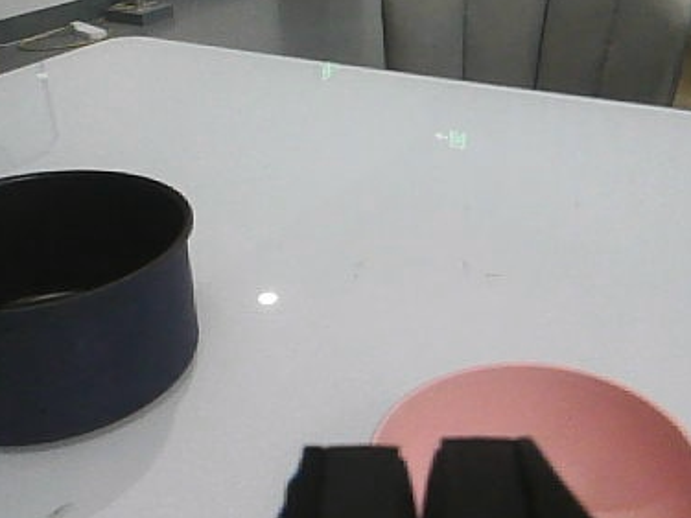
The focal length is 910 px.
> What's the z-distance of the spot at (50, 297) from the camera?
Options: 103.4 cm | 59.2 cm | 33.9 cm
59.2 cm
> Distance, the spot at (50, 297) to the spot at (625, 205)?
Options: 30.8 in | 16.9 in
16.9 in
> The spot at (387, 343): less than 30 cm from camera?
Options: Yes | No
No
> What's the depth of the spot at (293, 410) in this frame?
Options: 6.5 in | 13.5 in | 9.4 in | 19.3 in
19.3 in
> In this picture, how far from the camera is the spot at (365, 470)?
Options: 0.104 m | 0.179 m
0.104 m
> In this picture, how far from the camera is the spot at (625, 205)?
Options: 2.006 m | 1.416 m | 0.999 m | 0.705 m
0.705 m
